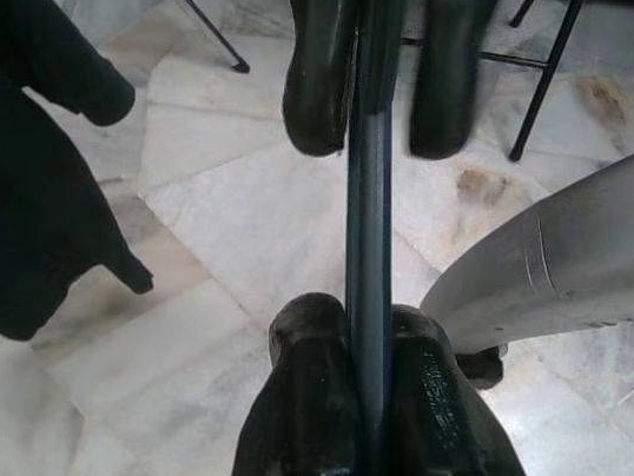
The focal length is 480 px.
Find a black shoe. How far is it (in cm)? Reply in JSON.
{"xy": [460, 12], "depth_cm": 8.4}
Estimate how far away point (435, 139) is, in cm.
9.5
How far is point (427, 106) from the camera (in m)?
0.09
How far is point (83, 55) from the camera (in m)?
0.38
